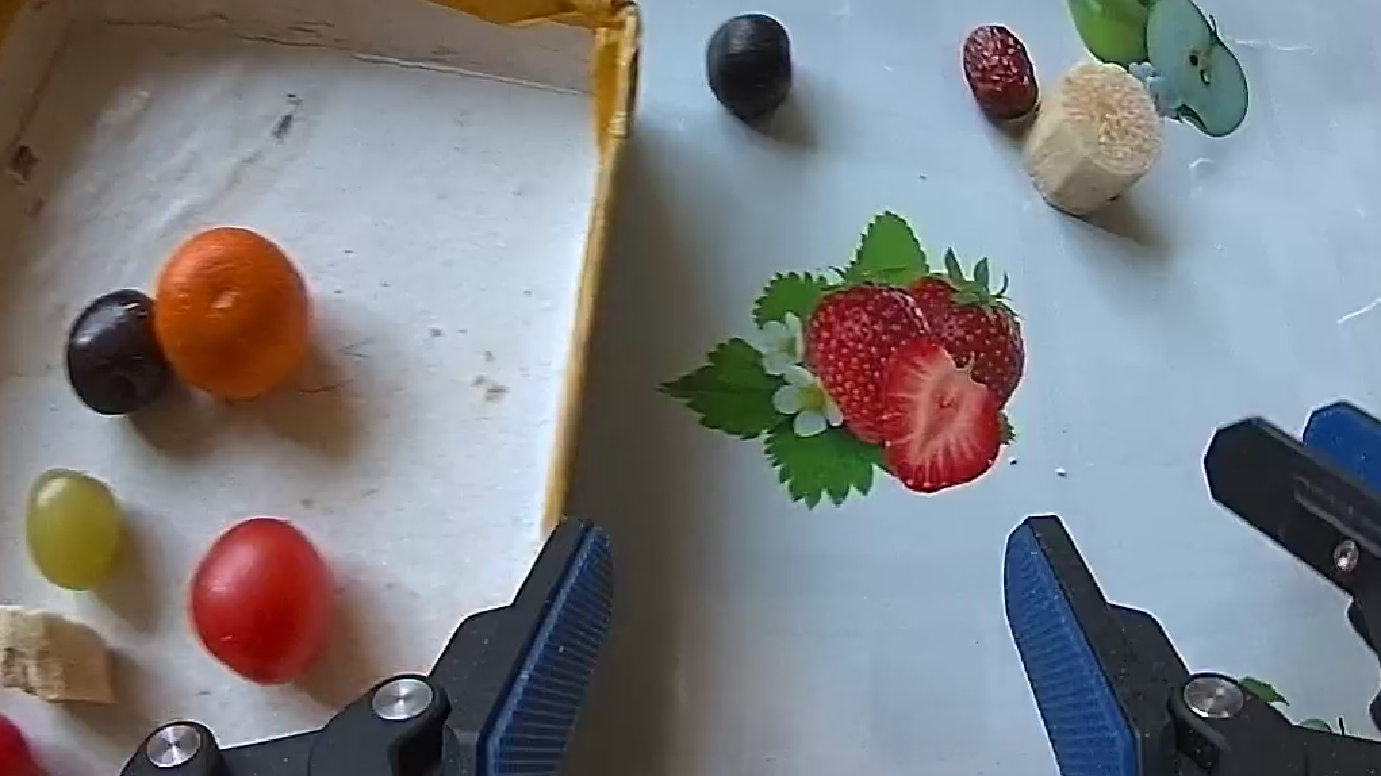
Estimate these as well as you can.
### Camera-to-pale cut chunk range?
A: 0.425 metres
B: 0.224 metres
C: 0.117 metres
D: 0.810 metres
B: 0.224 metres

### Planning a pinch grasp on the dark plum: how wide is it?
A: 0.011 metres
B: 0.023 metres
B: 0.023 metres

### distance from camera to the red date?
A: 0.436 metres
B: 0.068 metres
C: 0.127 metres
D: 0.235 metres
D: 0.235 metres

